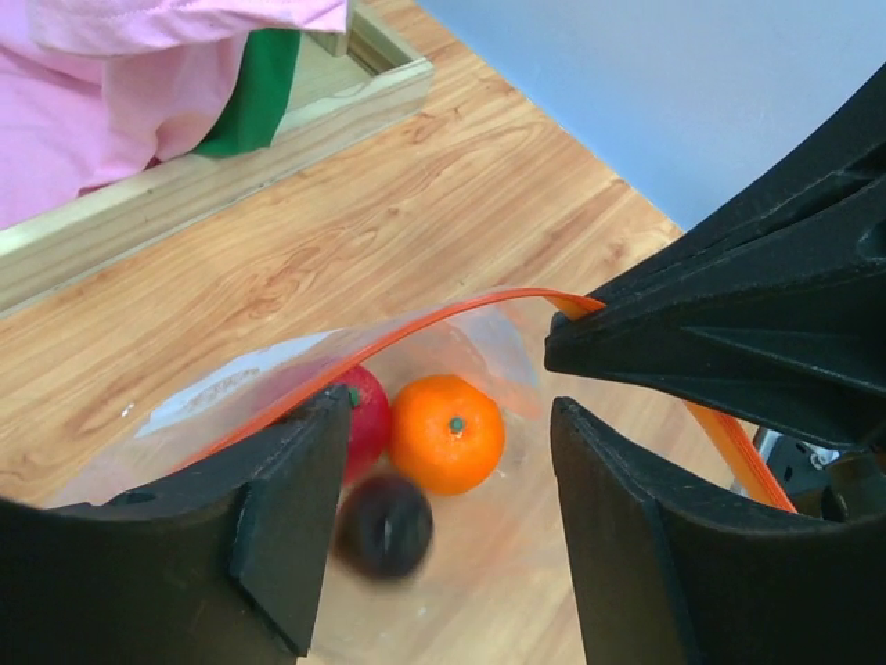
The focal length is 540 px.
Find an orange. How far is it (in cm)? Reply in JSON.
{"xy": [447, 435], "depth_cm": 32.1}
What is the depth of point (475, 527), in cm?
36.3
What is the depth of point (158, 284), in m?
0.373
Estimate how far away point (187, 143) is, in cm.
34.9
